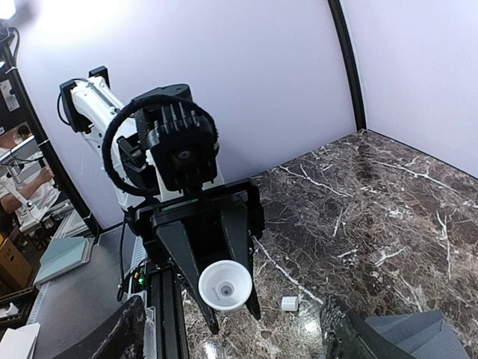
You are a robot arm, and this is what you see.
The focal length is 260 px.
**left/right distance from the fingertips to the small white cap @ (289, 304)
Answer in a sentence.**
To line the gripper up with the small white cap @ (289, 304), it needs to move 8.7cm right.

